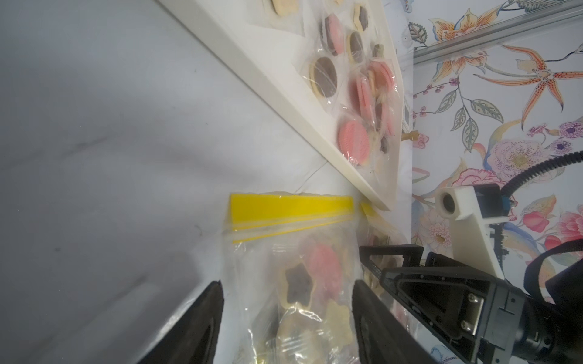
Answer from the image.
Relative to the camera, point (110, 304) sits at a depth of 7 cm.
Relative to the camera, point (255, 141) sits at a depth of 12 cm.
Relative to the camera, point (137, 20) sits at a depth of 8 cm.
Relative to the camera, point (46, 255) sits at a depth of 6 cm.
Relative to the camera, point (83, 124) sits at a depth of 7 cm.
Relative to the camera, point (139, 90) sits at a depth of 8 cm.
